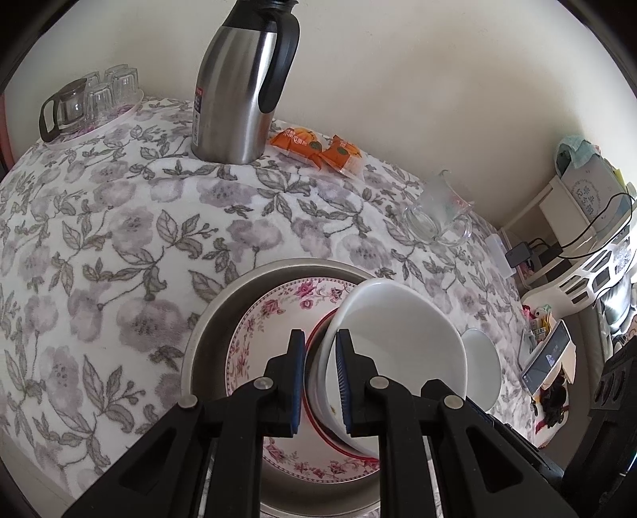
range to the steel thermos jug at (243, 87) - 0.23 m
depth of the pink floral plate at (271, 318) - 0.21 m
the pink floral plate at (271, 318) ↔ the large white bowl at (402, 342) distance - 0.11 m
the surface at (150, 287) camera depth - 0.21 m
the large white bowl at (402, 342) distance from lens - 0.17 m
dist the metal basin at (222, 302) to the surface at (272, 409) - 0.12 m
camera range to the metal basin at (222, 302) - 0.18 m
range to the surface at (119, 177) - 0.25 m
